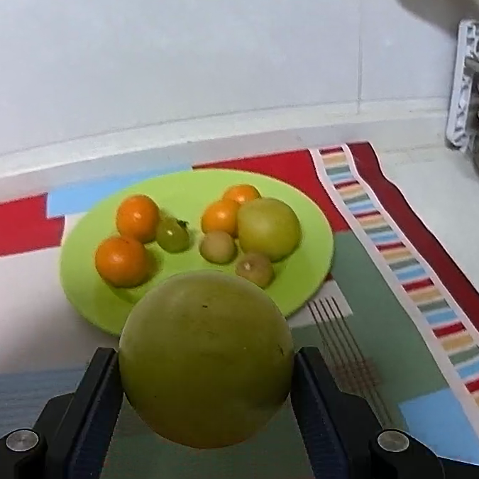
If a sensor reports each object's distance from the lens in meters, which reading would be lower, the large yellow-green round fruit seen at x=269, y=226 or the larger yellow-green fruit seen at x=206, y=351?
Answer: The larger yellow-green fruit
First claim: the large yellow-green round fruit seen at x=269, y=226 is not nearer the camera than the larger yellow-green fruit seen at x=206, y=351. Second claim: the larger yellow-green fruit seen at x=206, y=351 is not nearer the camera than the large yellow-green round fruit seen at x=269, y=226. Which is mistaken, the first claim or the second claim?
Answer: The second claim
